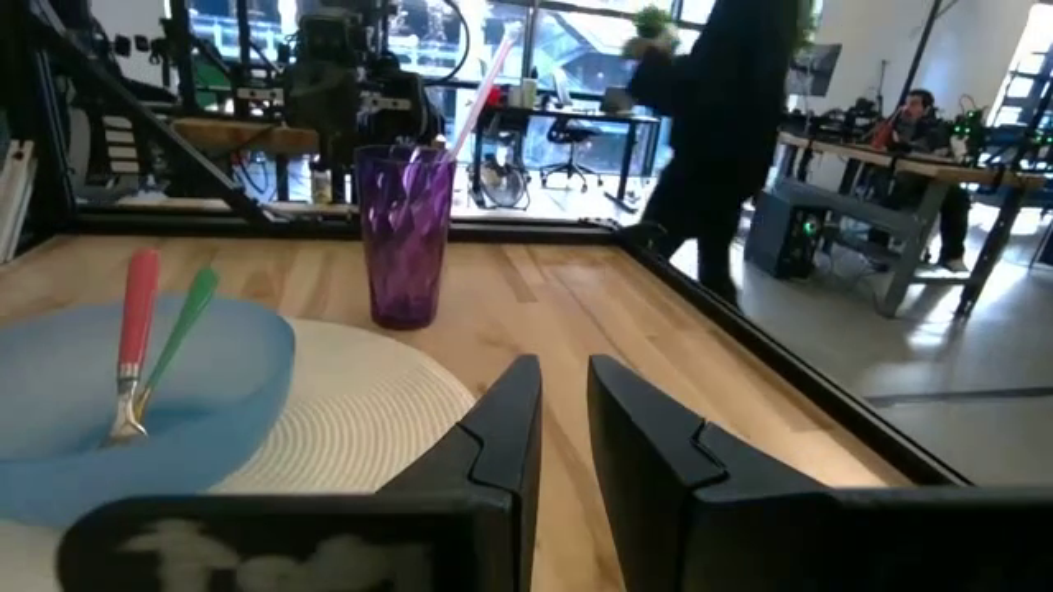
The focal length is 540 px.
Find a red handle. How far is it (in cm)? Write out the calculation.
Location: (143, 268)
Endpoints: (132, 364), (146, 251)
Size in pixels = √((146 - 132)² + (364 - 251)²) = 114 px
Real size ≈ 6.7 cm
Distance from the camera = focal length × real size / size in pixels = 540 × 6.7 / 114 = 31.7 cm
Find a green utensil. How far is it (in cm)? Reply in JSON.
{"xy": [203, 288], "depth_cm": 36.6}
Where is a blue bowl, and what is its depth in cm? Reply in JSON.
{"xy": [45, 418], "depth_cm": 30.7}
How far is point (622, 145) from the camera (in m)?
4.913
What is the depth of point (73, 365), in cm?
32.5
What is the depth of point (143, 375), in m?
0.351
